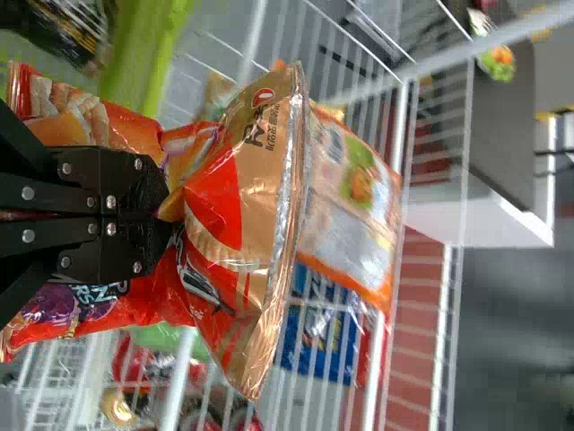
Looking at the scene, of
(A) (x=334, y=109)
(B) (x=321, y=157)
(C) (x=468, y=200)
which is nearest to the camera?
(B) (x=321, y=157)

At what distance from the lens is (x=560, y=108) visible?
1958 millimetres

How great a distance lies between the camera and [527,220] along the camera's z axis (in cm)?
170.7

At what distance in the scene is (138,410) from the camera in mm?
546

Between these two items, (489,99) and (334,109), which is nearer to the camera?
(334,109)

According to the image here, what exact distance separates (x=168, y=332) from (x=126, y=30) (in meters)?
0.39

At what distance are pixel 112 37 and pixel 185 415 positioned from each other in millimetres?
490

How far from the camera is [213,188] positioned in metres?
0.14

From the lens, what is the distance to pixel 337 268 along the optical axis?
333 mm

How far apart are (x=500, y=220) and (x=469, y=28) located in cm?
96.0

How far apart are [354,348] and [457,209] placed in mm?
1433

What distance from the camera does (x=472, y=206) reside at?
157.9cm

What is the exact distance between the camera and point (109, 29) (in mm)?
430

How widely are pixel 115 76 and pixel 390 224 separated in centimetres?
36.7

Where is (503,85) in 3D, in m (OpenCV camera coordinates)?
(0.766, -0.462, 1.263)

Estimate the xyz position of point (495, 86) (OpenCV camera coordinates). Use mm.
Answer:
(703, -437, 1205)

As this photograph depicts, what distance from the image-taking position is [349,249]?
0.33m

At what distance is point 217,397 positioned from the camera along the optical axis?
0.51 metres

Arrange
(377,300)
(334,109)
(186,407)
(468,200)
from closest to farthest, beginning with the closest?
(377,300) < (186,407) < (334,109) < (468,200)

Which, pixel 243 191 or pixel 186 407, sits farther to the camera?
pixel 186 407

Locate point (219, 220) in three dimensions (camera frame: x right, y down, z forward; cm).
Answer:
(-2.9, 0.3, 14.2)

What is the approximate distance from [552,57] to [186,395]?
204.0cm

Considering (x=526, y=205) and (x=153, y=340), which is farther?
(x=526, y=205)
